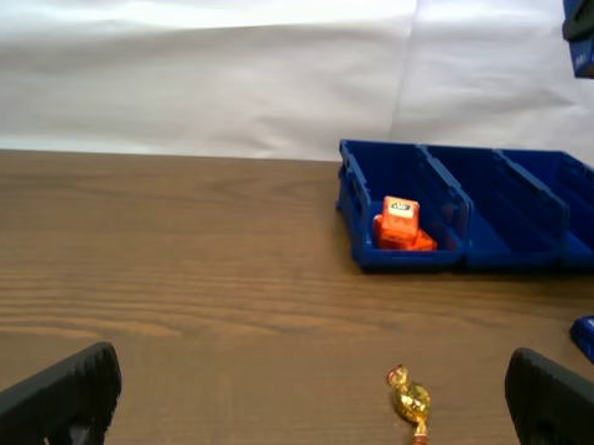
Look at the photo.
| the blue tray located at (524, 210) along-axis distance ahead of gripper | 33.8 centimetres |
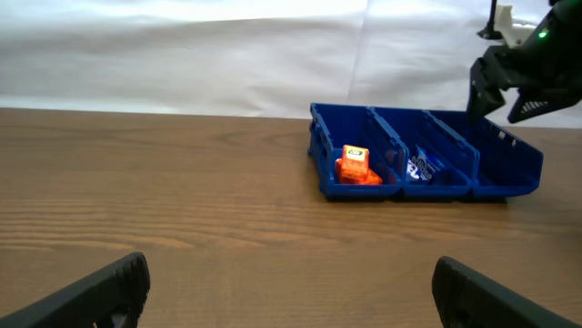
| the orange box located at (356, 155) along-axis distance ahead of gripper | 30.4 centimetres |
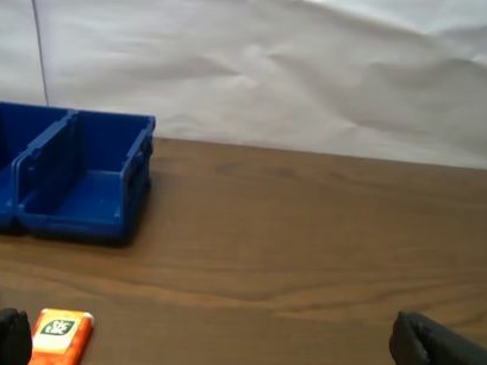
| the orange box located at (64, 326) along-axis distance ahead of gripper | 12.1 centimetres |
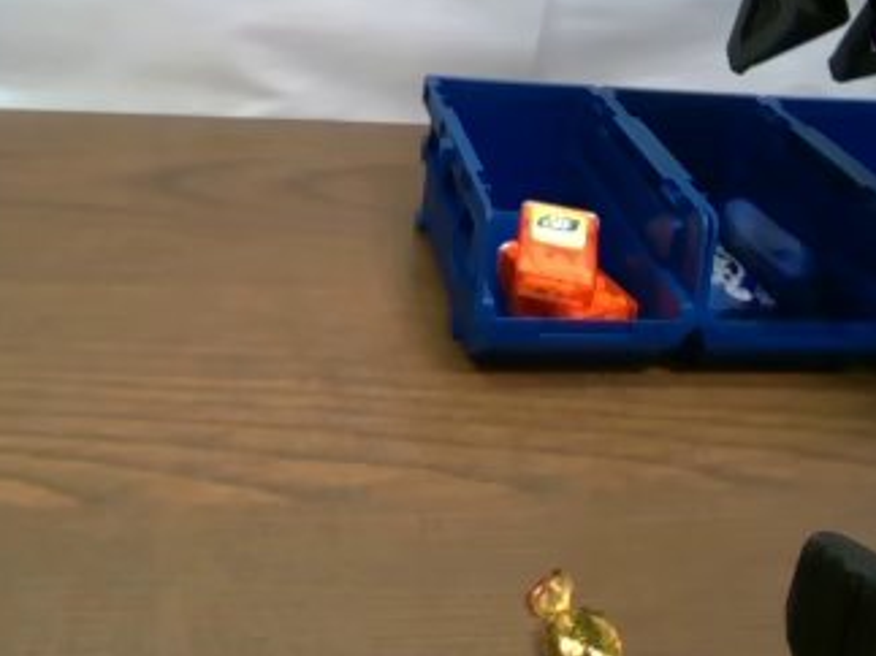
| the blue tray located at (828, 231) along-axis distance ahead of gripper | 33.8 centimetres |
